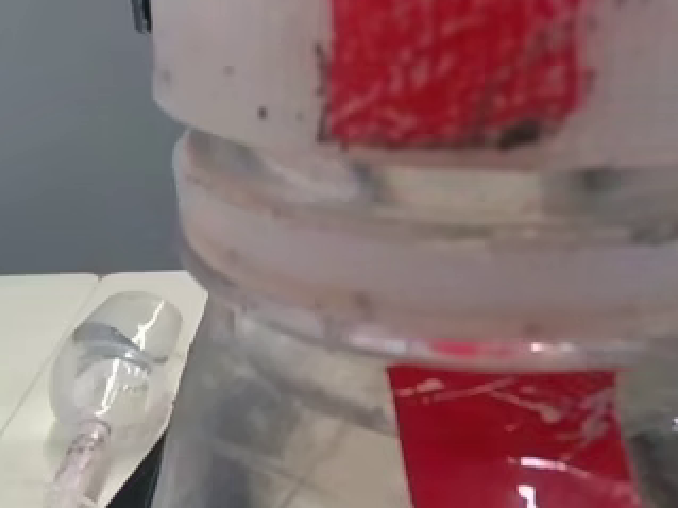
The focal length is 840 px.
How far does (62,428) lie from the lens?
451 mm

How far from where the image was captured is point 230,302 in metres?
0.075

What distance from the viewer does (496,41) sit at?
6.4 cm

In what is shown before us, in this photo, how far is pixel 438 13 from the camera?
64 mm

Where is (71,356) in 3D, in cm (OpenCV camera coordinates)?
(-15.8, 6.1, 49.6)

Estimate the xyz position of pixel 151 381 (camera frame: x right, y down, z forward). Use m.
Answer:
(-0.108, 0.075, 0.485)

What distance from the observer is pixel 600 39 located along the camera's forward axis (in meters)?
0.064

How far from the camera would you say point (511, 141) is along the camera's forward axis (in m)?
0.066

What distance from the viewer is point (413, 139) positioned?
0.221 feet

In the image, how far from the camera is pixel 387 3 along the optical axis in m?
0.065

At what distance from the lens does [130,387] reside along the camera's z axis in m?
0.478
